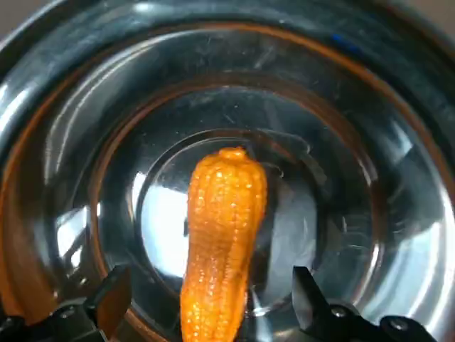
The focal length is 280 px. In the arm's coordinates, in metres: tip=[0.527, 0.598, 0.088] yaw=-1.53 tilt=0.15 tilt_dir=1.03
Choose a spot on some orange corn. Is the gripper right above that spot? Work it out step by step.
Orange corn: pixel (228, 185)
Spot straight below the gripper: (213, 268)
Gap right in the picture ≈ 0.010 m
Gap up in the picture ≈ 0.048 m
Picture right, in the arm's axes = (cos(yaw), sin(yaw)) = (cos(-1.53), sin(-1.53)) = (0.041, -0.999)
Picture up, in the arm's axes = (-sin(yaw), cos(yaw)) = (0.999, 0.041)
Move = gap right × picture right + gap up × picture up = 0.010 × (0.041, -0.999) + 0.048 × (0.999, 0.041) = (0.048, -0.008) m
Target = tip + move = (0.527, 0.598) + (0.048, -0.008) = (0.575, 0.590) m
Length of the move = √(0.048² + (-0.008)²) = 0.049 m
Lined up (within 0.02 m)? 0.049 ≥ 0.02, so no
